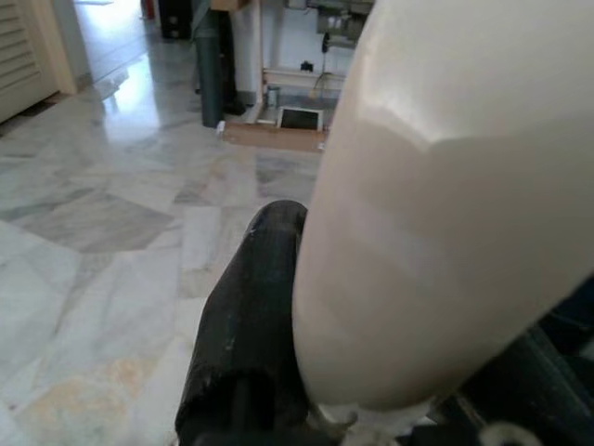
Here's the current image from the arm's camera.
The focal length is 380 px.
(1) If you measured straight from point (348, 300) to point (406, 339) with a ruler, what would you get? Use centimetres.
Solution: 1.1 cm
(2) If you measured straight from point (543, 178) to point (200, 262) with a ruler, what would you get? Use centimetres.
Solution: 117.3 cm
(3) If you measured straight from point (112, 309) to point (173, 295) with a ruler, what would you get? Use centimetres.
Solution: 15.7 cm
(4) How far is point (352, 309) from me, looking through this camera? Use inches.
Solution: 2.4 in
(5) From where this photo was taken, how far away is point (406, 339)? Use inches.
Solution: 2.3 in
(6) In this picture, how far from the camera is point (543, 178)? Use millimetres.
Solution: 47 mm
